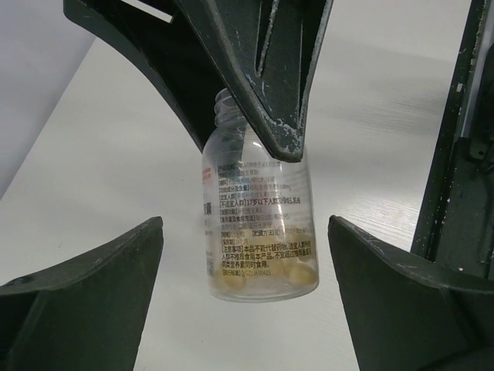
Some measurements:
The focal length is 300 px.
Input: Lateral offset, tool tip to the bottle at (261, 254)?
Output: 6 millimeters to the right.
